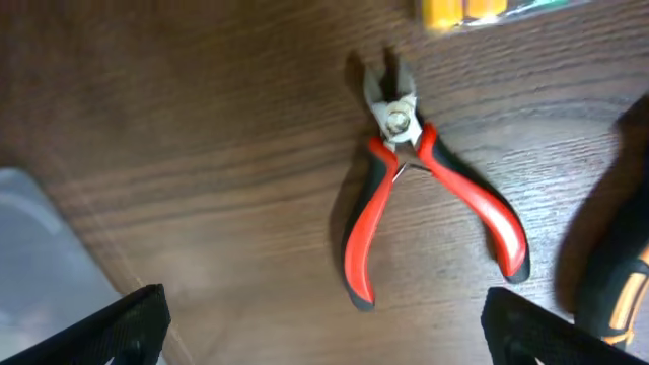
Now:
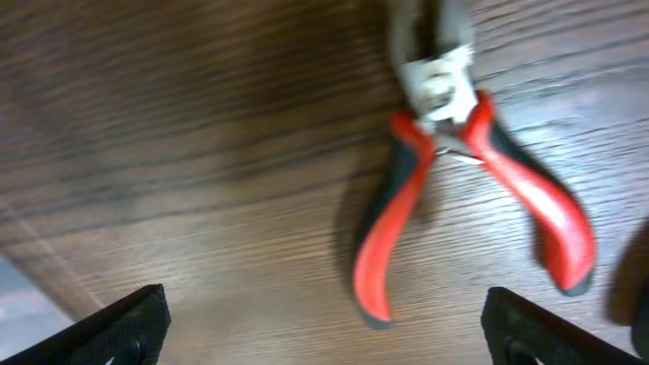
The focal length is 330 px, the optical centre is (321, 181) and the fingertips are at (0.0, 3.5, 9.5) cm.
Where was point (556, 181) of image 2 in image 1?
[494, 191]
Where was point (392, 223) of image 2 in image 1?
[370, 222]
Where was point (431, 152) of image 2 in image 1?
[396, 166]
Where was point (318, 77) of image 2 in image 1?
[318, 112]
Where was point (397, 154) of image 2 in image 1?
[372, 167]
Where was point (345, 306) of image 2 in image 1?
[338, 294]
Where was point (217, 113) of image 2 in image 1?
[246, 135]
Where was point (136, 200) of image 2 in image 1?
[181, 199]
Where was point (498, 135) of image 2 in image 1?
[443, 154]
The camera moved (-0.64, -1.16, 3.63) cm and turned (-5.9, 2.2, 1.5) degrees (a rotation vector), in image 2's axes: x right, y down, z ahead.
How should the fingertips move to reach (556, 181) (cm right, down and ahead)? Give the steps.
In image 1: (494, 191)
Lens distortion: small
With the camera's turn undone = (494, 191) rotated by (5.9, -2.2, -1.5) degrees = (478, 153)
Shift in x = 478 - 556 = -78 px
Pixels from centre = 478 - 321 = 157 px
Depth = (focal length * move right - pixels from centre * move ahead) / shift = (330 * (-0.64) - 157 * 3.63) / (-78) = (-211.2 - 569.91) / (-78) = -781.11 / (-78) = 10.0 cm
Right of the camera = (x - centre x) * depth / focal length = (556 - 321) * 10.0 / 330 = 7.1 cm
Down from the camera = (y - centre y) * depth / focal length = (181 - 181) * 10.0 / 330 = 0.0 cm
From the fingertips = (right, down, depth) - fingertips = (7.1, 0.0, 10.0) - (0.0, 3.5, 9.5) = (7.1, -3.5, 0.5) cm
Would closing now pinch that exact spot? no
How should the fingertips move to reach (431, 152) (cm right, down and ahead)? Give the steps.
In image 1: (396, 166)
Lens distortion: small
With the camera's turn undone = (396, 166) rotated by (5.9, -2.2, -1.5) degrees = (383, 130)
Shift in x = 383 - 431 = -48 px
Pixels from centre = 383 - 321 = 62 px
Depth = (focal length * move right - pixels from centre * move ahead) / shift = (330 * (-0.64) - 62 * 3.63) / (-48) = (-211.2 - 225.06) / (-48) = -436.26 / (-48) = 9.1 cm
Right of the camera = (x - centre x) * depth / focal length = (431 - 321) * 9.1 / 330 = 3.0 cm
Down from the camera = (y - centre y) * depth / focal length = (152 - 181) * 9.1 / 330 = -0.8 cm
From the fingertips = (right, down, depth) - fingertips = (3.0, -0.8, 9.1) - (0.0, 3.5, 9.5) = (3.0, -4.3, -0.4) cm
Would closing now pinch that exact spot? no
